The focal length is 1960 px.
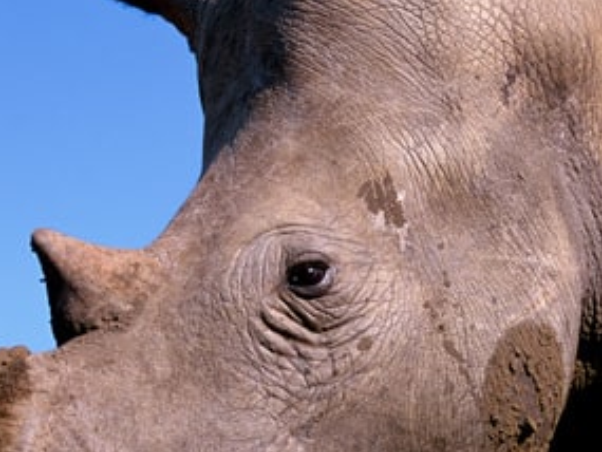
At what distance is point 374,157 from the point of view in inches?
156

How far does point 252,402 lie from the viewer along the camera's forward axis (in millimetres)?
3632

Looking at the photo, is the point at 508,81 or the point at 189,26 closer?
the point at 508,81

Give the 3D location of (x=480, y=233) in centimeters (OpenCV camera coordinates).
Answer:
(37, 2, 400)

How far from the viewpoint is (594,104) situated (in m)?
4.34

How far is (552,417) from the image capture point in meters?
4.04

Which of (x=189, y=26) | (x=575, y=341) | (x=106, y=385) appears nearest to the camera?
(x=106, y=385)

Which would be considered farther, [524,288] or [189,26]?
[189,26]

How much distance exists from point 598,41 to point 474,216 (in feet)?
2.08

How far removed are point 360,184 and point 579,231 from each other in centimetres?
60

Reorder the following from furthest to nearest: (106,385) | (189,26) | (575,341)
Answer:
(189,26), (575,341), (106,385)

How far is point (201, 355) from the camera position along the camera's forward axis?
363cm

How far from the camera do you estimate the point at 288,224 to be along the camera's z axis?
12.5 feet

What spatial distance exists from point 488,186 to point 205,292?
69 centimetres

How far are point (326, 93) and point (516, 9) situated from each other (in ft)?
1.67

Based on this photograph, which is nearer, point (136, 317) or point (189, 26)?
point (136, 317)

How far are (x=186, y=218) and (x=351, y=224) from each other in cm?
33

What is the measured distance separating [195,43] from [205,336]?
4.84 feet

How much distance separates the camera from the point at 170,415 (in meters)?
3.53

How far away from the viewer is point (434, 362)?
12.5ft

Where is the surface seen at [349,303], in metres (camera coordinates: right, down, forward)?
(0.09, 0.15, 3.78)

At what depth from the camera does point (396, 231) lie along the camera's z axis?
3.90 m

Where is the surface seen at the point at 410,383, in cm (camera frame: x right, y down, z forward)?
(21, 30, 378)
